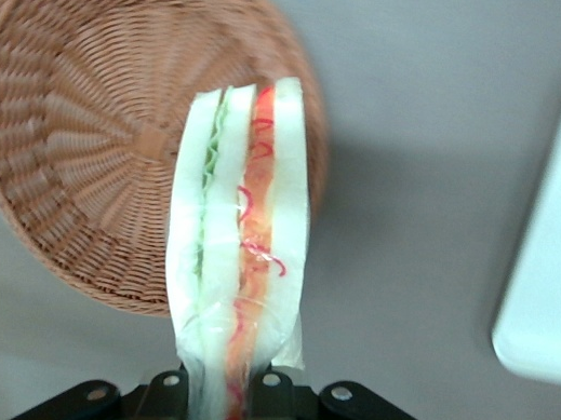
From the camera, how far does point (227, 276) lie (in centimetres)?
13.7

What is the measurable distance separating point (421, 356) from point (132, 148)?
1.082 feet

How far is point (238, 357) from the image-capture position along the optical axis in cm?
12.4

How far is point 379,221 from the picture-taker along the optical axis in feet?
1.20

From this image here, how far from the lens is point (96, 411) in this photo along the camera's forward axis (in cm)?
10.1

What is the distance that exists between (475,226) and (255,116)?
0.839 ft

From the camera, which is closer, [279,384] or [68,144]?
[279,384]

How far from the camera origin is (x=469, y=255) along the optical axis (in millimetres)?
364

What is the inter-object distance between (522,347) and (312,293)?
19.1 cm

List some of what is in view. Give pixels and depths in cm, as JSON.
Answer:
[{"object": "basket", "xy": [91, 121], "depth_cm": 36.3}, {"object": "sandwich", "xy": [238, 230], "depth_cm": 14.4}]

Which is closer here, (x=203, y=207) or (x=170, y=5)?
(x=203, y=207)

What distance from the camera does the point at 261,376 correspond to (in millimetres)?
118

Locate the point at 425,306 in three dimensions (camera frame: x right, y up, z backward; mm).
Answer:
(131, -87, -384)

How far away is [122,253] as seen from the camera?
391 millimetres

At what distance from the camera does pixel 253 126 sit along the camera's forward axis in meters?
0.17

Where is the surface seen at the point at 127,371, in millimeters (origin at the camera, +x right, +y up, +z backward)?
(-173, -182, -463)

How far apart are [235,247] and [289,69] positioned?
7.00 inches

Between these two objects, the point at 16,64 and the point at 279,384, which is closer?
the point at 279,384
